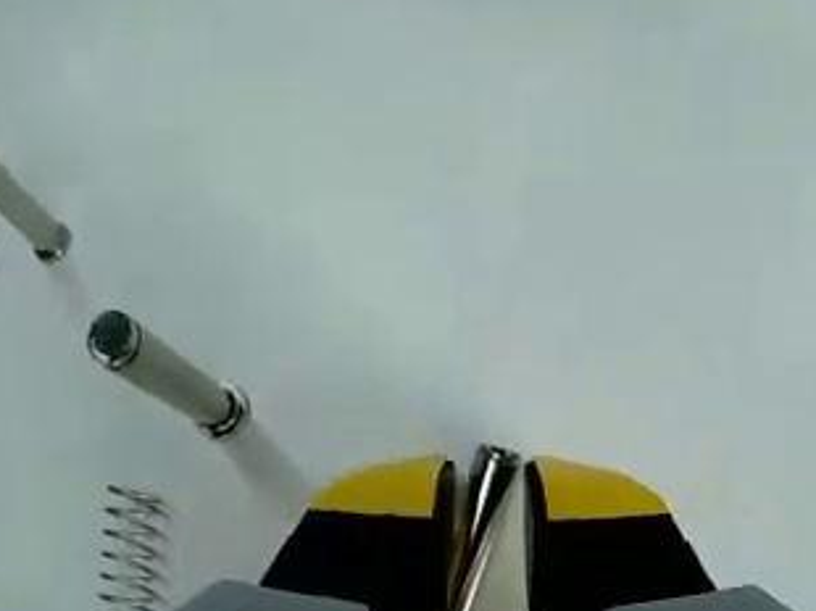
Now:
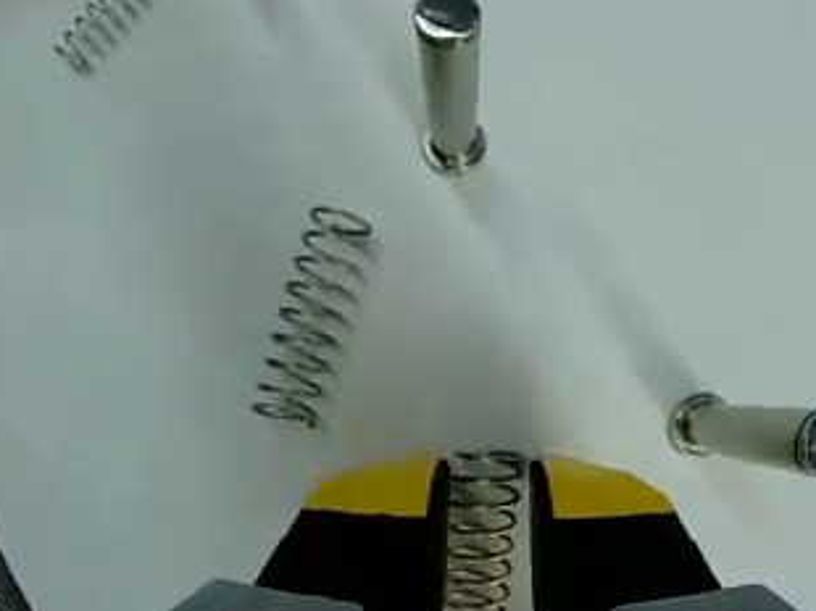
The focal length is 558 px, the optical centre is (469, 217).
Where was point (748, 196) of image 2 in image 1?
[521, 389]
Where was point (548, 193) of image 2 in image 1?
[309, 437]
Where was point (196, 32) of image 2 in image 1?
[15, 315]
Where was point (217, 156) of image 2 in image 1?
[43, 433]
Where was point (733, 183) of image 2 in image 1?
[501, 380]
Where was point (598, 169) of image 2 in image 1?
[354, 403]
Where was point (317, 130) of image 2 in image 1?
[111, 404]
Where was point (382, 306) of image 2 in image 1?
[186, 559]
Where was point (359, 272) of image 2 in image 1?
[162, 530]
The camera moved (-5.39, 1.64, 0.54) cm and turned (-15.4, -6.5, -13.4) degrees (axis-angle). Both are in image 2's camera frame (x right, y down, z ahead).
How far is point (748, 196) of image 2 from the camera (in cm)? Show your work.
In image 1: (521, 389)
Lens distortion: too large to triangulate
Estimated depth ≈ 14.1 cm
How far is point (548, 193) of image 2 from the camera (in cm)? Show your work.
In image 1: (309, 437)
Lens distortion: too large to triangulate
Estimated depth ≈ 14.1 cm
